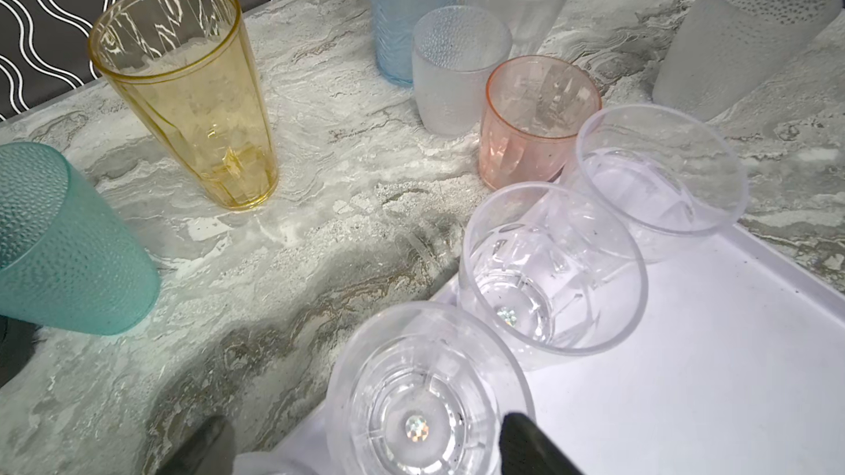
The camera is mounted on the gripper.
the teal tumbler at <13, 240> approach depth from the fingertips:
13.3 cm
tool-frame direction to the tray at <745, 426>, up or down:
Down
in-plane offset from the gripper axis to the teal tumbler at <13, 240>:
Left 20.8 cm, down 2.8 cm
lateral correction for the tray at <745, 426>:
Right
